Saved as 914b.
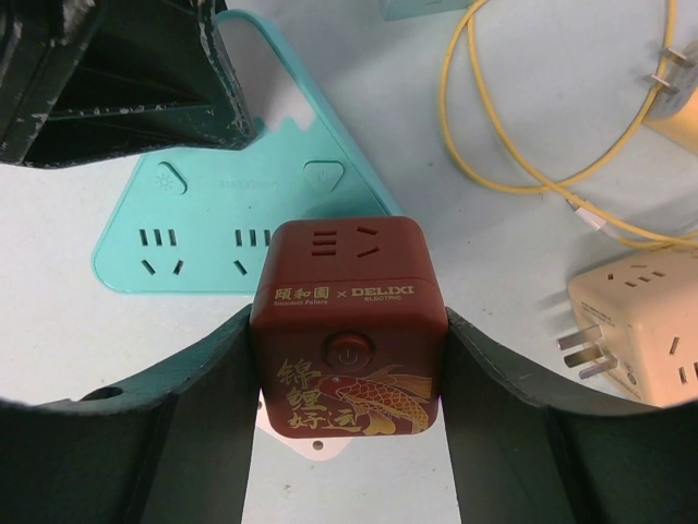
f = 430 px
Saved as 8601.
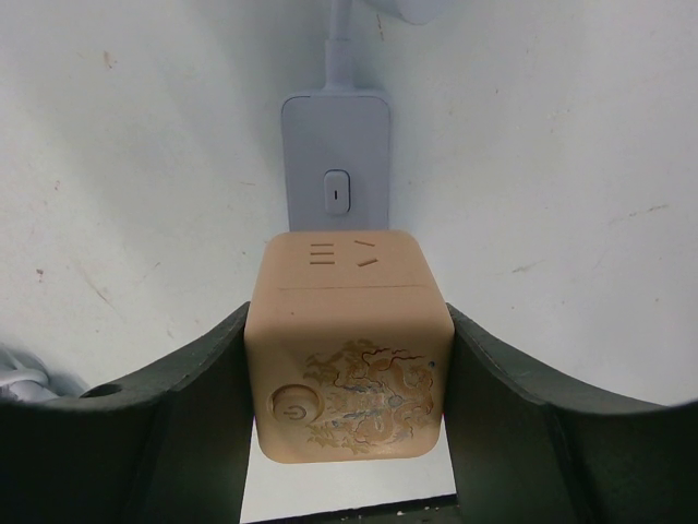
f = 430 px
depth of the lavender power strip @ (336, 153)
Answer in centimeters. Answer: The z-distance from the camera to the lavender power strip @ (336, 153) is 19.2 centimeters.
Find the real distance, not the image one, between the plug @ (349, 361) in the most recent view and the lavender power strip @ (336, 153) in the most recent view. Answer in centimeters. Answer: The direct distance between the plug @ (349, 361) in the most recent view and the lavender power strip @ (336, 153) in the most recent view works out to 11.0 centimeters.
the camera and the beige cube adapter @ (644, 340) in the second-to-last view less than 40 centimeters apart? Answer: yes
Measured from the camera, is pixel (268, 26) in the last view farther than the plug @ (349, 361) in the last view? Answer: yes
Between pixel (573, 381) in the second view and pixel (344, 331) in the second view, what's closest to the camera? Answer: Depth-wise, of pixel (573, 381) in the second view and pixel (344, 331) in the second view, the nearer is pixel (573, 381) in the second view.
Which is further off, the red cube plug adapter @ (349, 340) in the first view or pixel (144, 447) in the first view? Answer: Depth comparison of the red cube plug adapter @ (349, 340) in the first view and pixel (144, 447) in the first view: the farther is the red cube plug adapter @ (349, 340) in the first view.
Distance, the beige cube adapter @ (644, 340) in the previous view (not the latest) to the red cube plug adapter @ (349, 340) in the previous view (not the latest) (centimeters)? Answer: A string stretched from the beige cube adapter @ (644, 340) in the previous view (not the latest) to the red cube plug adapter @ (349, 340) in the previous view (not the latest) would measure 13.4 centimeters.
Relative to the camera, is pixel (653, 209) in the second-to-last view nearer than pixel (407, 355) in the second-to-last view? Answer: no
